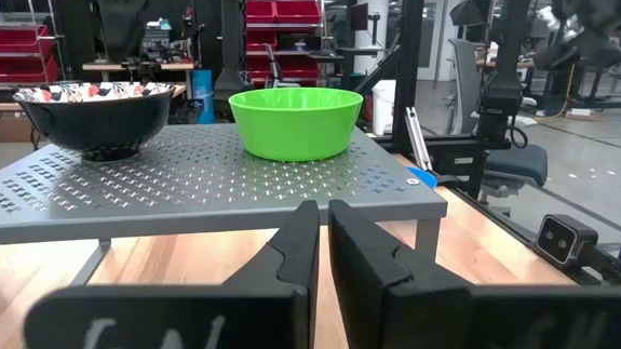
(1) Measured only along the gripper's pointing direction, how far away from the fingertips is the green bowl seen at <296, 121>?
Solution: 16.2 cm
